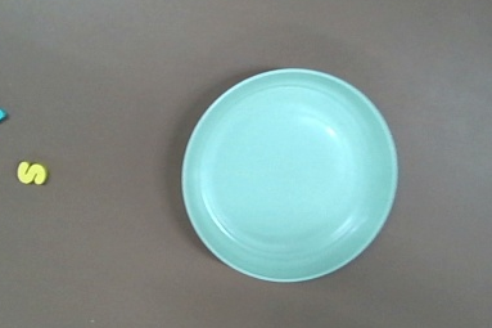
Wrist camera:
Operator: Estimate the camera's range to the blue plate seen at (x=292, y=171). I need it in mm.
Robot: 476 mm, roughly.
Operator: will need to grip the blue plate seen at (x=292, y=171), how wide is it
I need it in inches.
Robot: Probably around 7.8 in.
